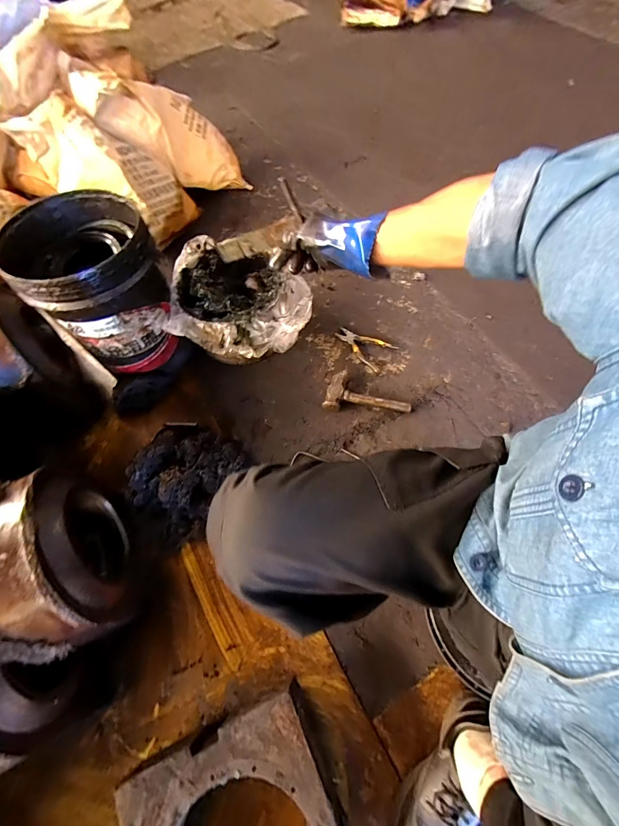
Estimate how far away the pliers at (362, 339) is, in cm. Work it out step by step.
Edges: (335, 335), (379, 368)
Physical span across the line of sight ≈ 16.4 cm
Span in the image = √((379 - 335)² + (368 - 335)²) = 55 px
Focal length ≈ 340 px
Distance from the camera = focal length · physical span / span in the image = 340 · 16.4 / 55 = 101.4 cm
